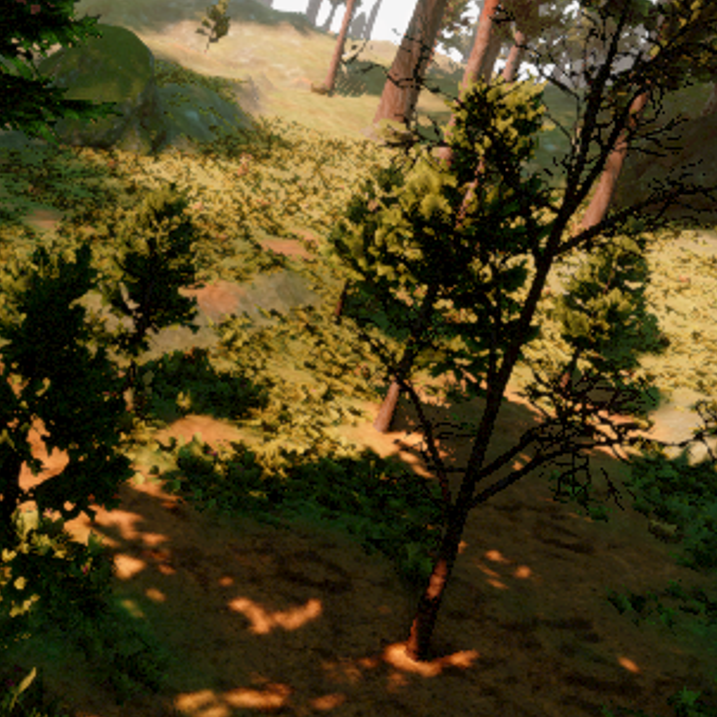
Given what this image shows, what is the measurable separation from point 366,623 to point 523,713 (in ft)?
5.37

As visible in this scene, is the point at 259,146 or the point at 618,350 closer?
the point at 618,350

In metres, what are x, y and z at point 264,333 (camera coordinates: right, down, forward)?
(-2.08, -0.58, 16.05)

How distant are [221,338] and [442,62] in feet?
207

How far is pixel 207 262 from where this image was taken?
704 inches

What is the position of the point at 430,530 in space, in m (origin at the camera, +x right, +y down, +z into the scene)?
(0.82, 2.22, 10.96)

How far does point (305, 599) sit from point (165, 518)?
1.98 metres

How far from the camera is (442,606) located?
31.1ft

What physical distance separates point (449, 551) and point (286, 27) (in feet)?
199

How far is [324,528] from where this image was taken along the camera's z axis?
10.3m

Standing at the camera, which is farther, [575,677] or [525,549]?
[525,549]

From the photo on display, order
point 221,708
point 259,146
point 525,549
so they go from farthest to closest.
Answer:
1. point 259,146
2. point 525,549
3. point 221,708

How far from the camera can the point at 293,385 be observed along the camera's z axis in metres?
14.6

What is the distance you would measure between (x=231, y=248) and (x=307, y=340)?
14.9 feet

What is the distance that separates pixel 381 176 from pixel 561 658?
10.9m

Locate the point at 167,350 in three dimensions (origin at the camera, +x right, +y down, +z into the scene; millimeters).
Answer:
(-3773, -190, 14401)

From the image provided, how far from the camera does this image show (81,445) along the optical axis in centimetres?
588

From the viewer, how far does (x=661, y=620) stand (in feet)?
34.8

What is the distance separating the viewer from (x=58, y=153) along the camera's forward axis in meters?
25.0

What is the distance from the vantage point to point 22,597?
5.51 m

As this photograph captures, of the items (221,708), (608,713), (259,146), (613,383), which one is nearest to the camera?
(221,708)

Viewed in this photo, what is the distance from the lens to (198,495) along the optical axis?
991cm
